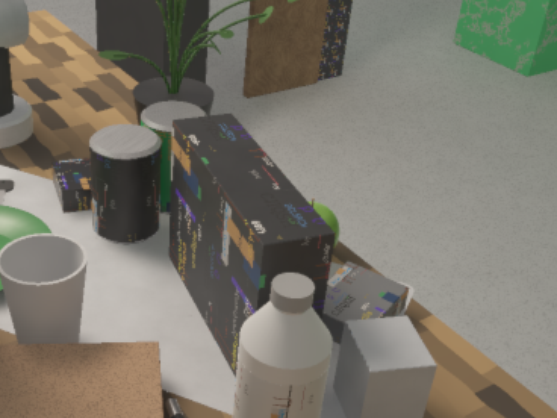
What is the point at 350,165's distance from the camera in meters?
2.666

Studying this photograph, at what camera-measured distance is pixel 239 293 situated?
677 millimetres

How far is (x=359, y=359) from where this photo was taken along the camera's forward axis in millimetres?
654

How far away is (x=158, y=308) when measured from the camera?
79.1cm

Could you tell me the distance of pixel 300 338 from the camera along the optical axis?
1.895 feet

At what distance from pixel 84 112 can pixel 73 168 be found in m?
0.215

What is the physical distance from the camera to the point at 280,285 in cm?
57.7

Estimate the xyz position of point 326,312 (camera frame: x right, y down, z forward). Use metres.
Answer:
(0.044, 0.096, 0.767)

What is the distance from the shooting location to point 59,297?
66.5cm

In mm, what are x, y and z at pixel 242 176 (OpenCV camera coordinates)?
(-30, -27, 701)

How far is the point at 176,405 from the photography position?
669 mm

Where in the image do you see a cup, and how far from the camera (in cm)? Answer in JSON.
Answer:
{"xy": [49, 302], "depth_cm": 66.2}
